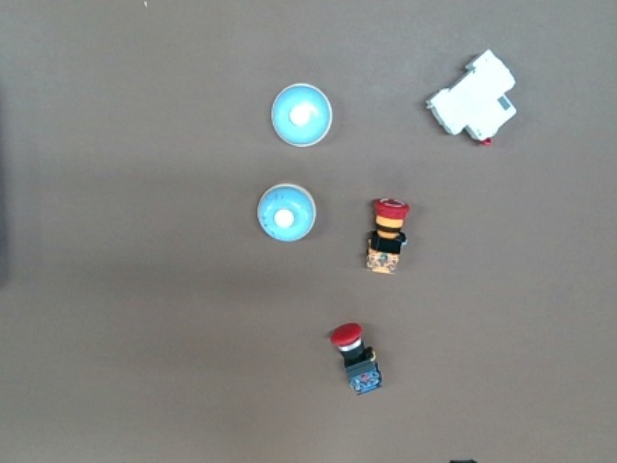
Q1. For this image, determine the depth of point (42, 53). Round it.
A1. About 23 in from the camera.

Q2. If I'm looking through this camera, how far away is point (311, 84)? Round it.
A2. It's about 23 in away.

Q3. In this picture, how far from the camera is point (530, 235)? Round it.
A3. Close to 24 in.

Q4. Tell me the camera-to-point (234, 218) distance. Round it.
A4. That's 24 in.

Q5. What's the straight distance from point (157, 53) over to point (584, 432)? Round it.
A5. My estimate is 26 in.

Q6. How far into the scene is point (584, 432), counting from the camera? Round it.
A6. Close to 25 in.

